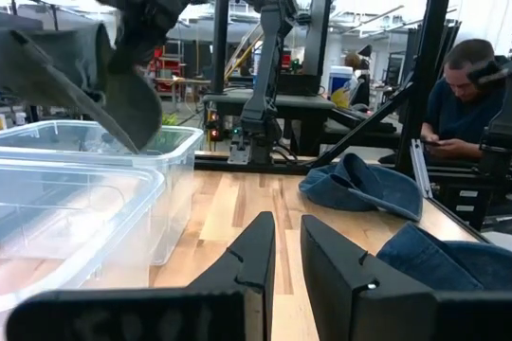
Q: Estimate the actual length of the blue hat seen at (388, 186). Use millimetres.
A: About 218 mm.
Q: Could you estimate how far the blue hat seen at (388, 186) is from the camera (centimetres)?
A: About 62.4 cm.
